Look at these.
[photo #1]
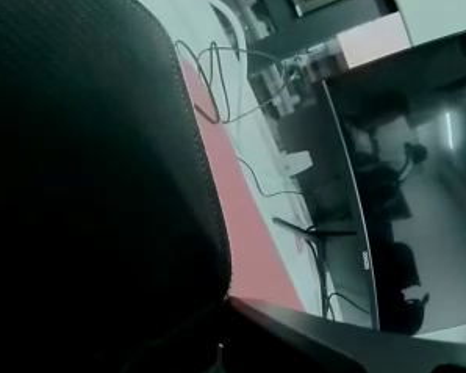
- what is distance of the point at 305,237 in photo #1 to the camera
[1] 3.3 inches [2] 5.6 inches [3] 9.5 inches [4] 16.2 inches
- [4]
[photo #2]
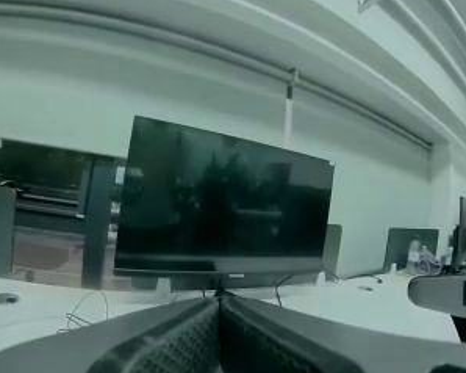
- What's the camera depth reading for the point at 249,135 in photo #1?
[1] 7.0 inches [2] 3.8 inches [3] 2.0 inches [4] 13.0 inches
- [4]
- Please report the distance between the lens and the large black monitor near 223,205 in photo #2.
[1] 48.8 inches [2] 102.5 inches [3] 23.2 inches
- [3]
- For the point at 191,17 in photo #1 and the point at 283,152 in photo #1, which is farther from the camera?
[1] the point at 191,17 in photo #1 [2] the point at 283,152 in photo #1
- [2]
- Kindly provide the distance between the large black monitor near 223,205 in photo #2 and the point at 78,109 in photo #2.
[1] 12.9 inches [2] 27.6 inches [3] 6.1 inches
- [2]
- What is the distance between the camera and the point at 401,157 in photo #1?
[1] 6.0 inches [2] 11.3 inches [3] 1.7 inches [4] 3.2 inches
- [2]
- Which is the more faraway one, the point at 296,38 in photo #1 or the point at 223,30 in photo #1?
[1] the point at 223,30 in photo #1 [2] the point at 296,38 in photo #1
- [2]
